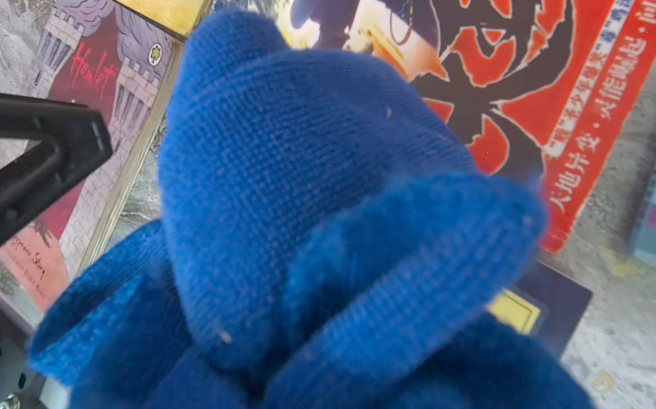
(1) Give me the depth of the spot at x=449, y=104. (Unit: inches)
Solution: ~7.1 inches
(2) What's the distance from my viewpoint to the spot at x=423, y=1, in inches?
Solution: ~7.1 inches
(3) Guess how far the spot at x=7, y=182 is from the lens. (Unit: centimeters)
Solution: ~11.1 centimeters
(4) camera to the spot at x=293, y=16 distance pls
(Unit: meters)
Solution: ~0.201 meters
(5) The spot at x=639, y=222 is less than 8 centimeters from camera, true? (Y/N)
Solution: N
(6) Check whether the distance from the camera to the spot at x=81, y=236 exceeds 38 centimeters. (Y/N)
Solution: N
